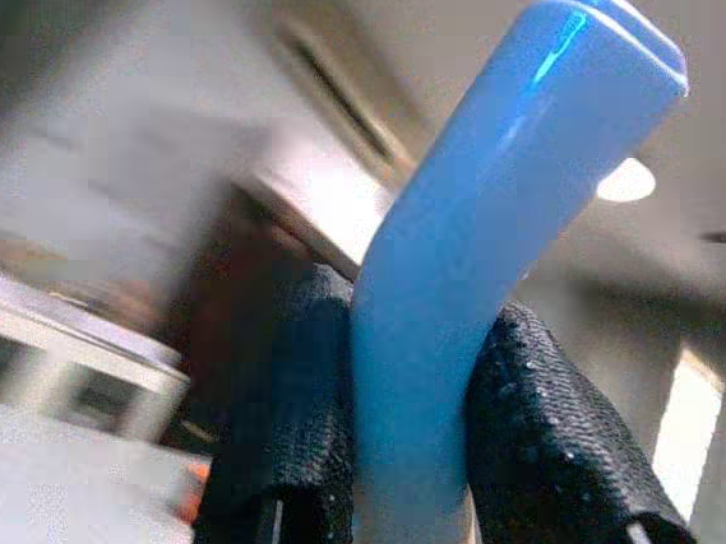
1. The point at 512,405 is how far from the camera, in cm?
about 6.5 cm
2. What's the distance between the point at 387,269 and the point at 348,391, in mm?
about 17 mm
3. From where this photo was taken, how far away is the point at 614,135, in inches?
about 2.8 in
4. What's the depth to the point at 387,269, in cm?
about 7.2 cm
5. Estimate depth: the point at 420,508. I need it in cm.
about 8.5 cm
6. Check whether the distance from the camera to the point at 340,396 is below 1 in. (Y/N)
N
